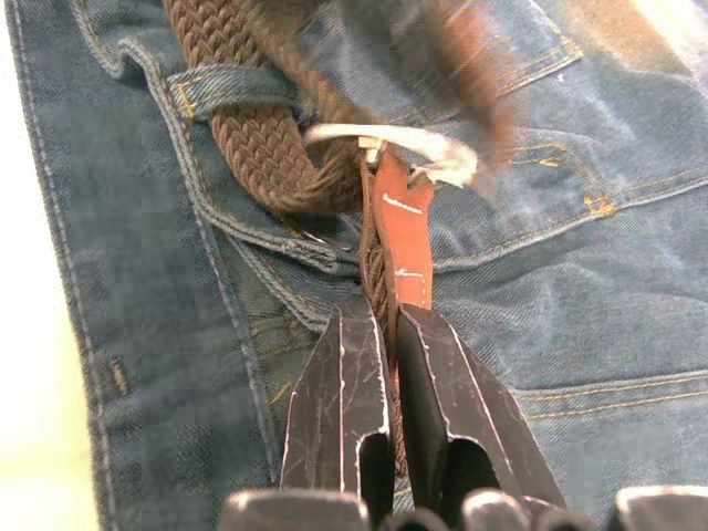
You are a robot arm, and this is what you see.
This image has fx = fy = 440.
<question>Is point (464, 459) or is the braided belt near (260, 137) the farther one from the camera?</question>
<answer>braided belt near (260, 137)</answer>
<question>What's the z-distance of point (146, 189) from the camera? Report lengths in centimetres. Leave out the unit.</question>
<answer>14.5</answer>
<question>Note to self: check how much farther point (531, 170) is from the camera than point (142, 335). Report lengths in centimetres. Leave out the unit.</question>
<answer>7.2</answer>
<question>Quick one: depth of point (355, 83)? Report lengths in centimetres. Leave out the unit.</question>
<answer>18.7</answer>
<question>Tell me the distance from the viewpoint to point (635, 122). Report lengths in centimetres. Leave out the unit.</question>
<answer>24.0</answer>
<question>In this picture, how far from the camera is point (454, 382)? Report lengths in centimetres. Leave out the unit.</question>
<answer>6.8</answer>
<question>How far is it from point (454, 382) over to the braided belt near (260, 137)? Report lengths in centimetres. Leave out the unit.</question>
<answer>10.4</answer>
